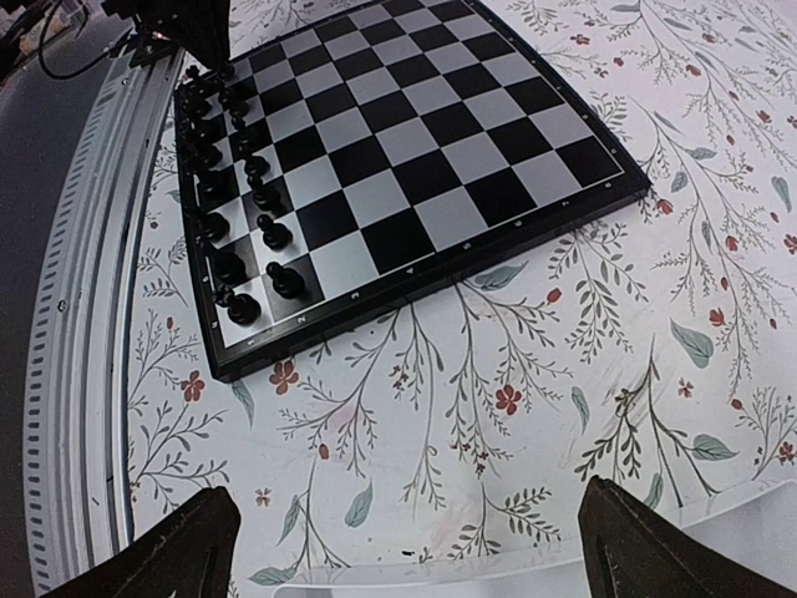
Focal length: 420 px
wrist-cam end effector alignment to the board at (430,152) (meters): 0.018 right; 0.061 up
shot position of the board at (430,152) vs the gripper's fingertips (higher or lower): higher
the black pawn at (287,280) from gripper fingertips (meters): 0.156
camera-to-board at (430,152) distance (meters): 0.248
